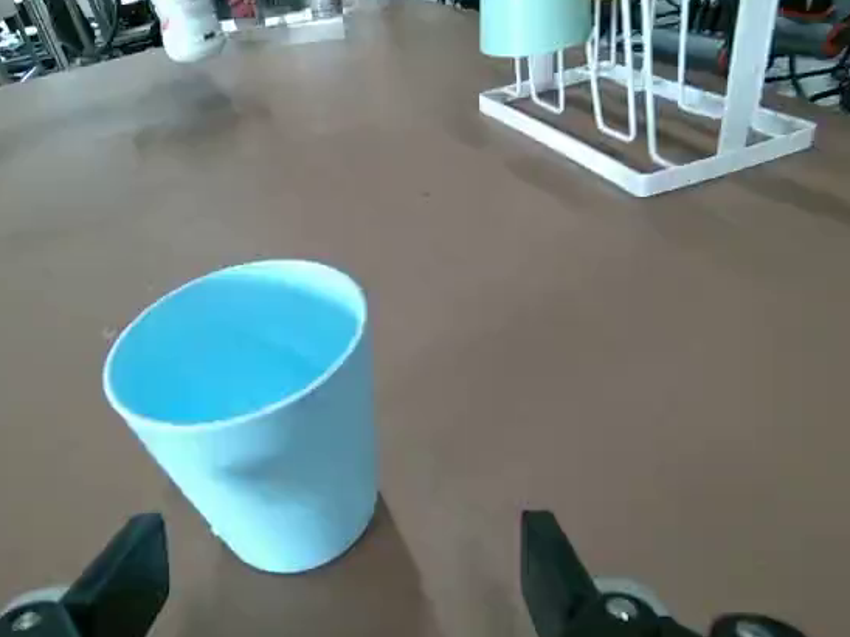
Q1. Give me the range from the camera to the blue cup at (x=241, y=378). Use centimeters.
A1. 21.7 centimeters

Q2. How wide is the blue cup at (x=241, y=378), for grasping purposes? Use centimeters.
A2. 6.9 centimeters

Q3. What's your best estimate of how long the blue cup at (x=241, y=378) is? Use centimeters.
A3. 9.9 centimeters

